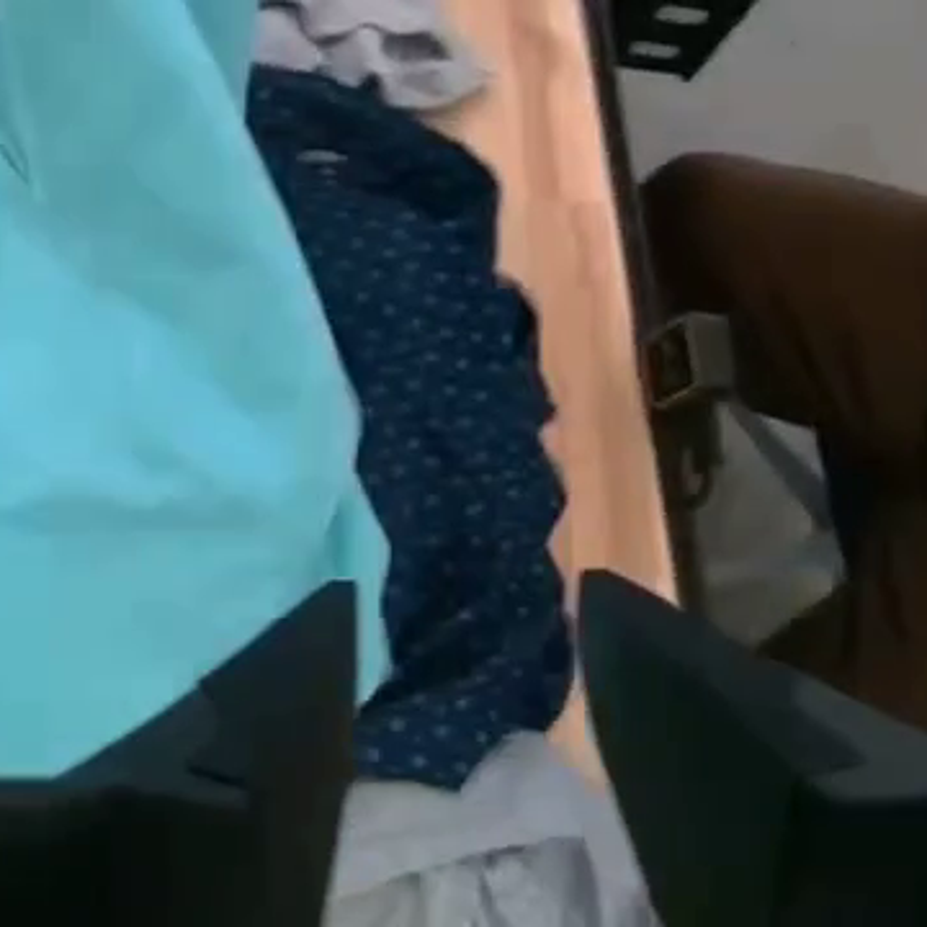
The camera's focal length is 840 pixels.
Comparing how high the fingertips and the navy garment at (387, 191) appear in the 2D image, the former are lower.
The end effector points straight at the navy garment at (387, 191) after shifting 1 centimeter to the left and 4 centimeters up.
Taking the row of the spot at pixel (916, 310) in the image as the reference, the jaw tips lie below it.
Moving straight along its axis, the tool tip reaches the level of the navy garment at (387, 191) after 40 centimeters.
